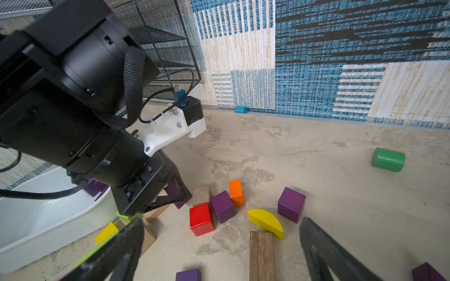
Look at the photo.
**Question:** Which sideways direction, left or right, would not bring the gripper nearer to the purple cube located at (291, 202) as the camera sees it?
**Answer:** left

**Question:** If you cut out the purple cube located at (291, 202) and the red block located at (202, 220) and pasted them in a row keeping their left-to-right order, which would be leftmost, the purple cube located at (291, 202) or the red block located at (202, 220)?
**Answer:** the red block

